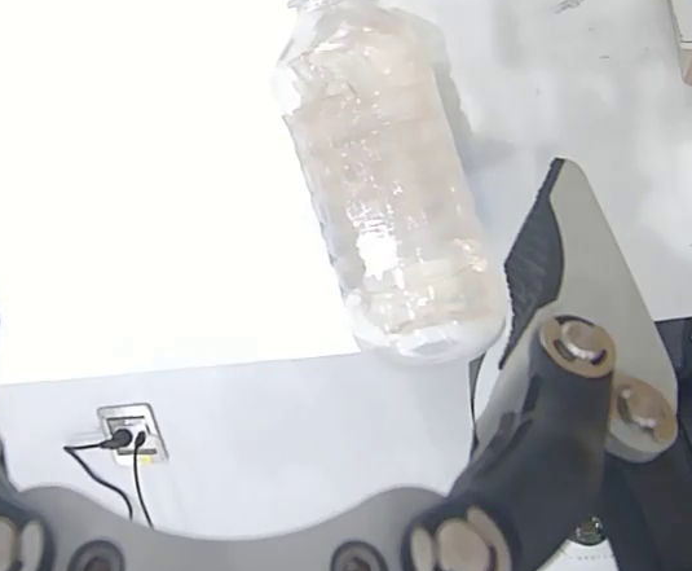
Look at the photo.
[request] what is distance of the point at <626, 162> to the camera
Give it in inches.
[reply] 11.2 inches
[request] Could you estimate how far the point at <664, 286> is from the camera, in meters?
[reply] 0.306 meters
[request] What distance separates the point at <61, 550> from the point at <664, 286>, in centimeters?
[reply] 29.5 centimeters
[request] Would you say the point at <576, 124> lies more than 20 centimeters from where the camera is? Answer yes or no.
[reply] yes
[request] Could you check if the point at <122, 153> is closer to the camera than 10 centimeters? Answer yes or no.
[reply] no
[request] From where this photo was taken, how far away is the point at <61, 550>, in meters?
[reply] 0.067 meters
